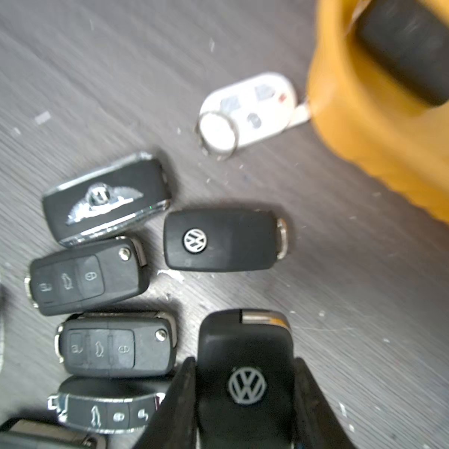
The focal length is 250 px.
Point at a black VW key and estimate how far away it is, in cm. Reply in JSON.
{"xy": [89, 276], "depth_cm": 13.8}
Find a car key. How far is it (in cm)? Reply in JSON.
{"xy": [211, 239], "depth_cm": 13.7}
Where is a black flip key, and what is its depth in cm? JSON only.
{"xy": [99, 203], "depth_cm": 13.6}
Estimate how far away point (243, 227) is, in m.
0.137
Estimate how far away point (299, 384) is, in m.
0.078
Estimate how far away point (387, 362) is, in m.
0.159
